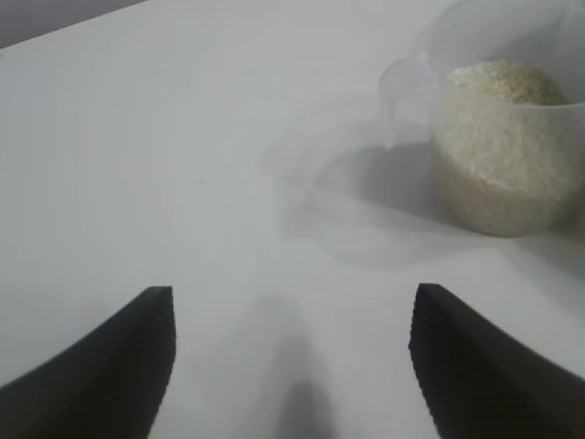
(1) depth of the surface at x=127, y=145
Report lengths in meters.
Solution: around 0.29m
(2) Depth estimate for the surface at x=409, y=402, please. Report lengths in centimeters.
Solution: around 17cm
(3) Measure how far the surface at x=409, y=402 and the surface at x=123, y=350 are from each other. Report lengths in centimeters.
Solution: around 12cm
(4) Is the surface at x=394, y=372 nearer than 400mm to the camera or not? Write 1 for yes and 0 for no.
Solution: 1
